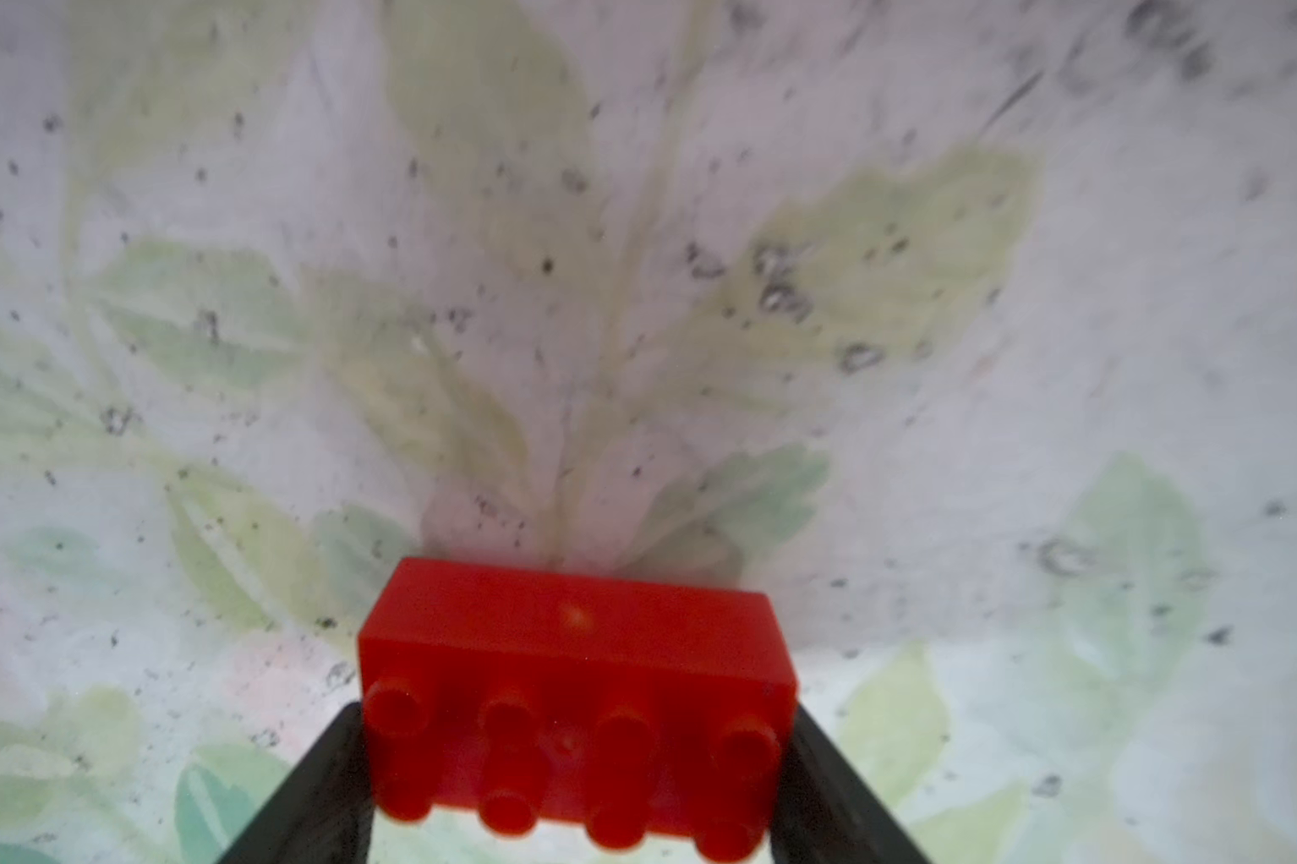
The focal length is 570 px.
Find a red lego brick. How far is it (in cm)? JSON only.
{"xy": [594, 702], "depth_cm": 8.2}
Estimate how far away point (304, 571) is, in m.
0.109
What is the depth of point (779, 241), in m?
0.085
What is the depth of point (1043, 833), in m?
0.119
